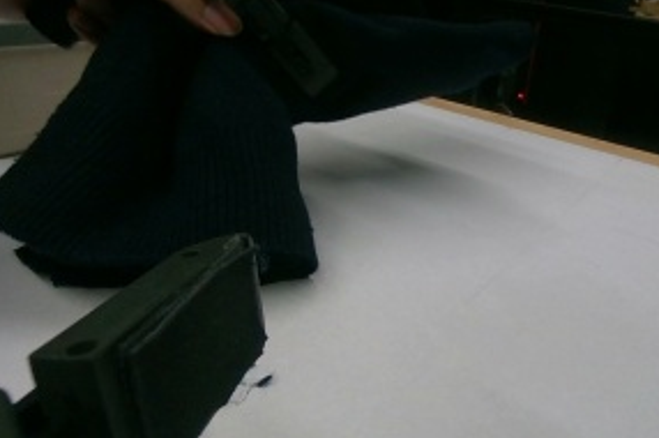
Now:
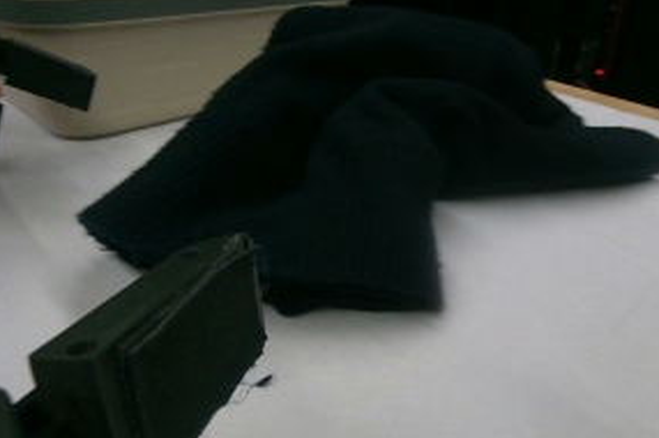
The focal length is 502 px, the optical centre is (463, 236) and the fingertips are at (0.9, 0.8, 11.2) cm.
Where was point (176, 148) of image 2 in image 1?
[56, 139]
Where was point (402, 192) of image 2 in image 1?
[270, 166]
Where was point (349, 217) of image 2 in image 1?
[230, 201]
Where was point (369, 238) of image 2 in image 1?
[248, 217]
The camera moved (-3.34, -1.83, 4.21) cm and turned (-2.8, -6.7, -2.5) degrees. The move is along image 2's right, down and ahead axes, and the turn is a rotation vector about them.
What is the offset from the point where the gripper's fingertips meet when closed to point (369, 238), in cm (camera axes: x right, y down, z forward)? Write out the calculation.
In image 1: (248, 217)
Lens distortion: small
Corrected for the turn = (248, 217) rotated by (2.8, 6.7, 2.5) degrees = (315, 186)
Shift in x = 315 - 369 = -54 px
Pixels from centre = 315 - 463 = -148 px
Depth = (focal length × move right - pixels from centre × move ahead) / shift = (502 × (-3.34) - (-148) × 4.21) / (-54) = (-1676.68 - (-623.08)) / (-54) = -1053.6 / (-54) = 19.5 cm
Right of the camera = (x - centre x) × depth / focal length = (369 - 463) × 19.5 / 502 = -3.7 cm
Down from the camera = (y - centre y) × depth / focal length = (238 - 236) × 19.5 / 502 = 0.1 cm
From the fingertips = (right, down, depth) - fingertips = (-3.7, 0.1, 19.5) - (0.9, 0.8, 11.2) = (-4.6, -0.7, 8.3) cm
Between the fingers? no
